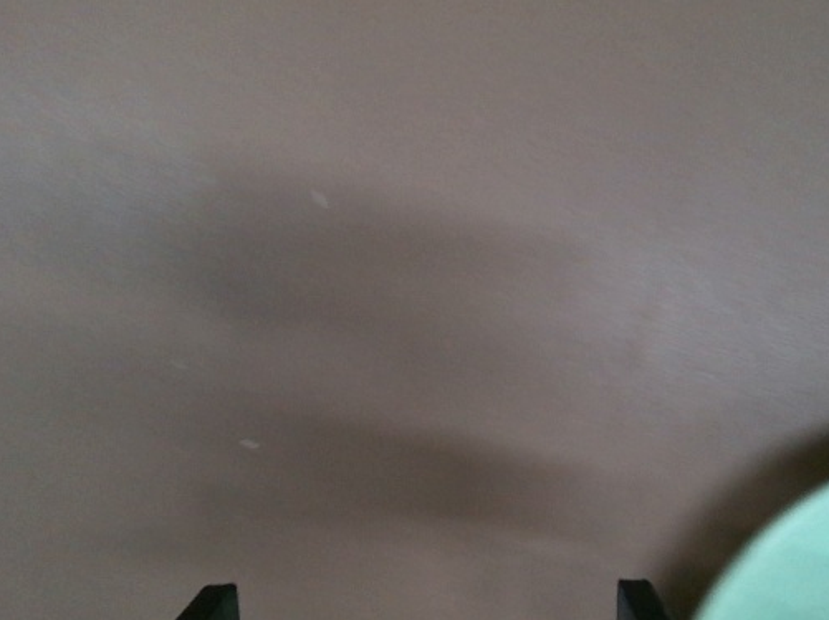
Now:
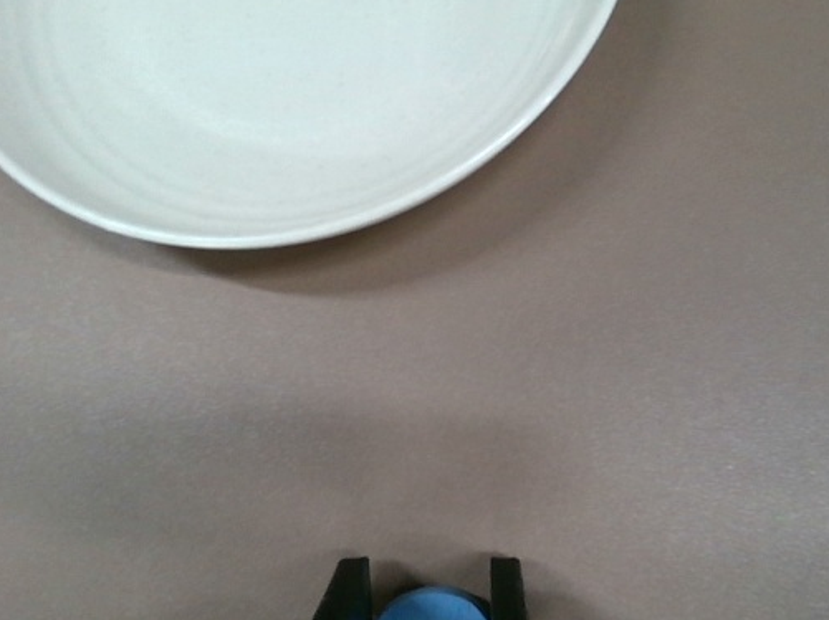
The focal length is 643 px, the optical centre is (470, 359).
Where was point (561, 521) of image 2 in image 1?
out of view
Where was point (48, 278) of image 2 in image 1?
out of view
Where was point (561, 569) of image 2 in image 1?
out of view
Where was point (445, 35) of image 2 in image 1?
out of view
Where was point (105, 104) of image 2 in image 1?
out of view
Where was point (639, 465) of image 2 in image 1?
out of view
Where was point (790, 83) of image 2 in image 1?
out of view
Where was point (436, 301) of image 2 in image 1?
out of view
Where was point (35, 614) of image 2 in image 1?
out of view
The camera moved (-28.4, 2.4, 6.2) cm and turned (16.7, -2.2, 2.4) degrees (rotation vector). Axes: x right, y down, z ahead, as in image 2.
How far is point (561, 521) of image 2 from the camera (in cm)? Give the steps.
Match in image 1: out of view, so can't triangulate
Estimated depth ≈ 16.3 cm
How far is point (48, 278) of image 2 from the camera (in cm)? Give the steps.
Match in image 1: out of view, so can't triangulate
Estimated depth ≈ 18.8 cm
